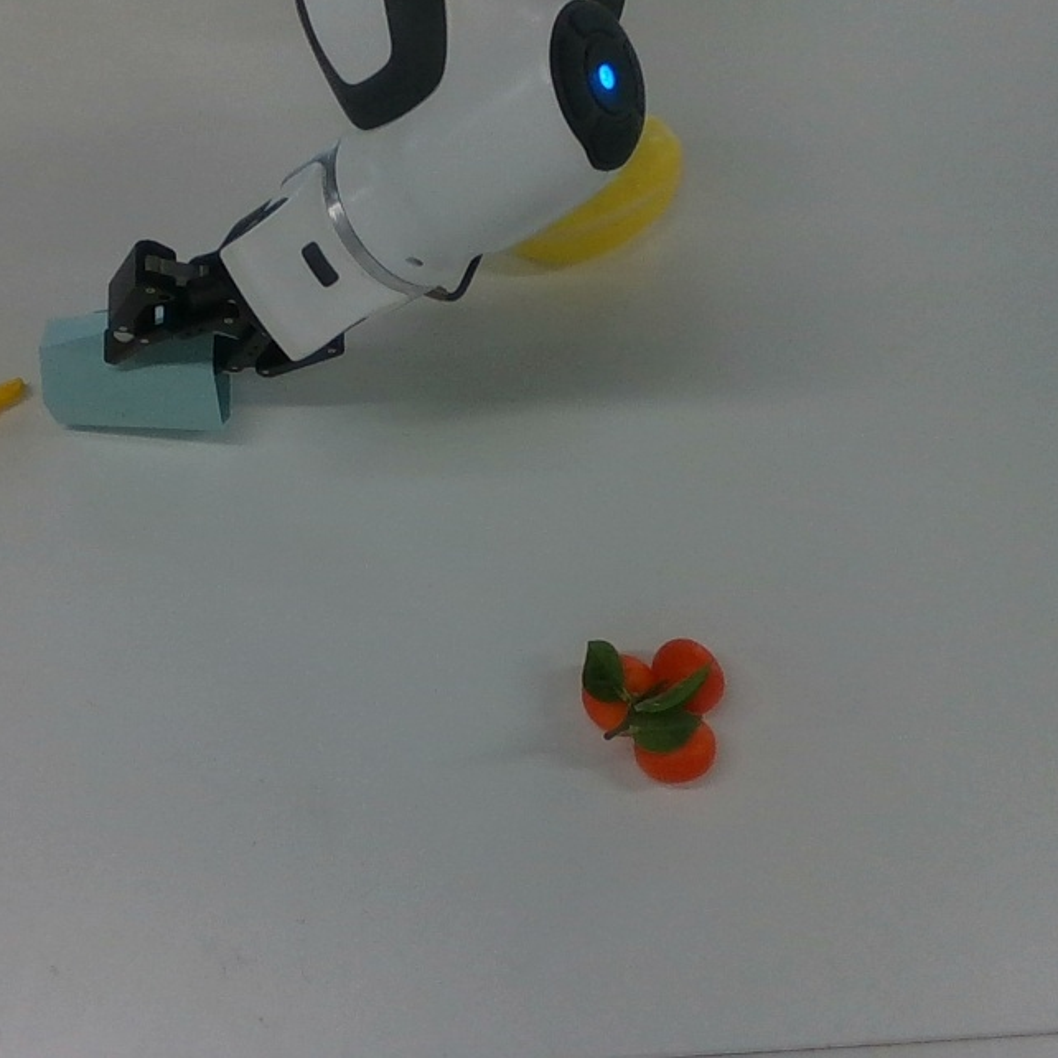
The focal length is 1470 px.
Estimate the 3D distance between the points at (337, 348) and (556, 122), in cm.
26.2
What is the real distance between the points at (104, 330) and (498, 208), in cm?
29.3
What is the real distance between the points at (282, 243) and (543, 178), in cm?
12.8
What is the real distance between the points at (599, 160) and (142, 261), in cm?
26.0
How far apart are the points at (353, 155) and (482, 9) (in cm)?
9.6
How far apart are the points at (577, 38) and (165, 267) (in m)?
0.260
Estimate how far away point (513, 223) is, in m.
0.654
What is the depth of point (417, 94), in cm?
64.4
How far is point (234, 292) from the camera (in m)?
0.759
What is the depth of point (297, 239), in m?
0.684
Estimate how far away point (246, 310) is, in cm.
75.9
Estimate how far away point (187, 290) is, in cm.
77.8
